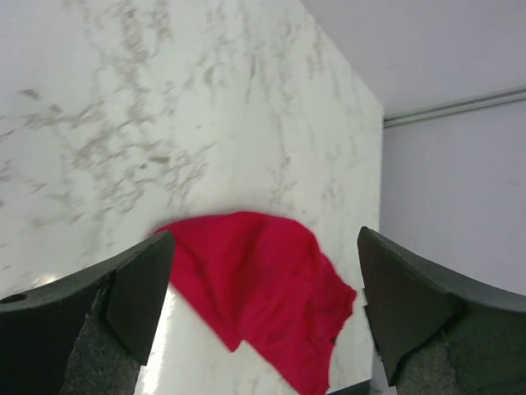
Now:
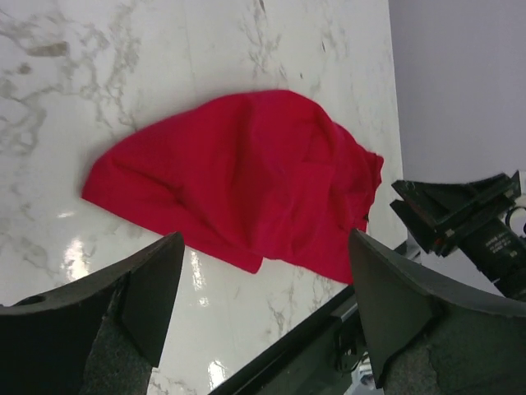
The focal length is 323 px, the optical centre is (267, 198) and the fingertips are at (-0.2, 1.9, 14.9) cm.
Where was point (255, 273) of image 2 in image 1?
[232, 352]
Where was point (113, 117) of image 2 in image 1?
[177, 205]
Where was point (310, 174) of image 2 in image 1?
[293, 284]
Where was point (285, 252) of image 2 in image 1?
[260, 342]
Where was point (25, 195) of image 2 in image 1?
[113, 237]
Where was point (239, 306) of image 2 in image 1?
[212, 377]
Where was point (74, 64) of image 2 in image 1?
[168, 170]
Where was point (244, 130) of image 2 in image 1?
[254, 238]
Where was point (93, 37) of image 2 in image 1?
[183, 157]
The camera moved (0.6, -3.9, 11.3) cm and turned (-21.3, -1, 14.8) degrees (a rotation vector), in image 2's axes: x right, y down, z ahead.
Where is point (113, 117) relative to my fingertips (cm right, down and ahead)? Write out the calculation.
Same point in image 1: (177, 205)
Lens distortion: small
Without the rotation = (177, 205) rotated by (21.3, 1, -14.8) degrees = (168, 106)
Shift in x = 168 - 113 = 55 px
Pixels from centre = 168 - 267 = -99 px
Depth = (focal length × move right - pixels from centre × move ahead) / shift = (323 × 0.6 - (-99) × 11.3) / 55 = (193.8 - (-1118.7)) / 55 = 1312.5 / 55 = 23.9 cm
Right of the camera = (x - centre x) × depth / focal length = (113 - 267) × 23.9 / 323 = -11.4 cm
Down from the camera = (y - centre y) × depth / focal length = (117 - 198) × 23.9 / 323 = -6.0 cm
From the fingertips = (right, down, depth) - fingertips = (-11.4, -6.0, 23.9) - (-0.2, 1.9, 14.9) = (-11.2, -7.9, 9.0) cm
Is that point where the fingertips would close? no
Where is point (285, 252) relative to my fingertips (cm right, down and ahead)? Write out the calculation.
Same point in image 1: (260, 342)
Lens distortion: small
Without the rotation = (260, 342) rotated by (21.3, 1, -14.8) degrees = (285, 211)
Shift in y = 211 - 252 = -41 px
Pixels from centre = 211 - 198 = 13 px
Depth = (focal length × move down - pixels from centre × move ahead) / shift = (323 × (-3.9) - 13 × 11.3) / (-41) = (-1259.7 - 146.9) / (-41) = -1406.6 / (-41) = 34.3 cm
Right of the camera = (x - centre x) × depth / focal length = (285 - 267) × 34.3 / 323 = 1.9 cm
Down from the camera = (y - centre y) × depth / focal length = (252 - 198) × 34.3 / 323 = 5.7 cm
From the fingertips = (right, down, depth) - fingertips = (1.9, 5.7, 34.3) - (-0.2, 1.9, 14.9) = (2.1, 3.8, 19.4) cm
Is that point where the fingertips would close? no
